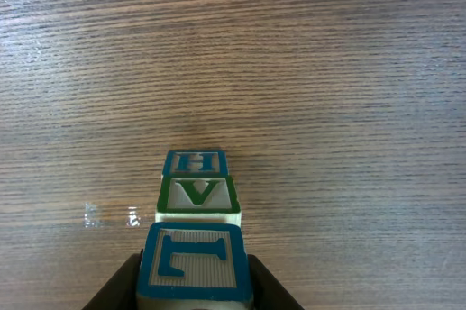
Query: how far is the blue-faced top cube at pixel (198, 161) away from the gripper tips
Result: About 5.2 cm.
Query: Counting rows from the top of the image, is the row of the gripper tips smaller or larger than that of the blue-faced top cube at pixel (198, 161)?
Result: Larger.
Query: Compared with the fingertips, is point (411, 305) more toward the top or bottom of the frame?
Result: Bottom.
